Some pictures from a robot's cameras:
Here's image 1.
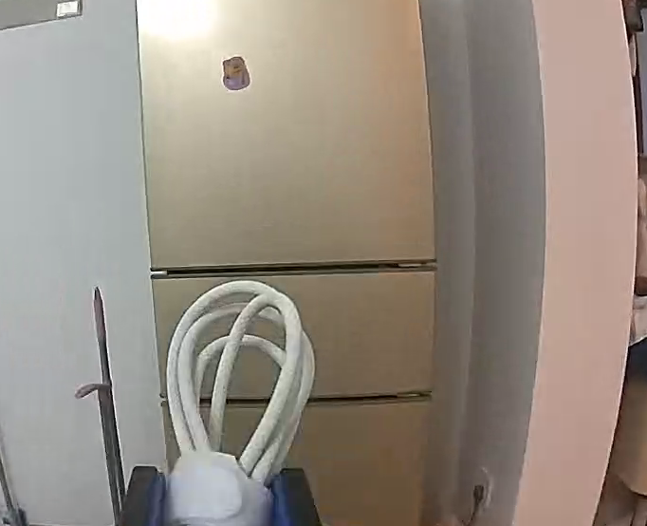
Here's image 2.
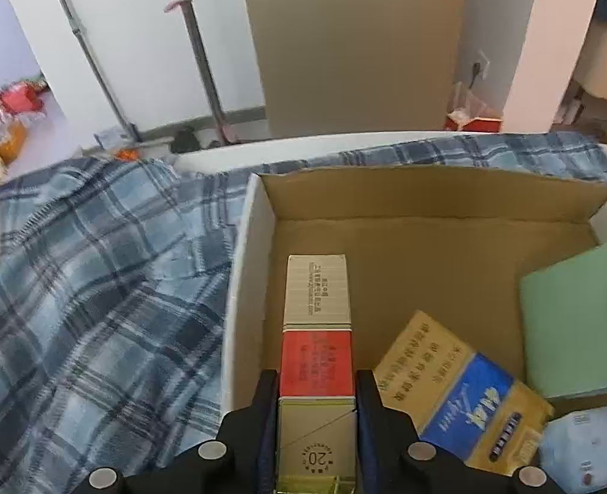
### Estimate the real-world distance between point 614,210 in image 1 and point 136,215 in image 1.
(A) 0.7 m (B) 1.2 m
B

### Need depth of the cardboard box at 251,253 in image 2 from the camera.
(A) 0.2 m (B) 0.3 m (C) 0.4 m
A

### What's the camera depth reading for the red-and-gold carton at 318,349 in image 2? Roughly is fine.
0.1 m

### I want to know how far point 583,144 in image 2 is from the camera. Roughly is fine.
0.3 m

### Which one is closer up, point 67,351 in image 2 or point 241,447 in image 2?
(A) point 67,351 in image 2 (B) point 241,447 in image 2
B

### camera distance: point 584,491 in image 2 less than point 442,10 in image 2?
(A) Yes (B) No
A

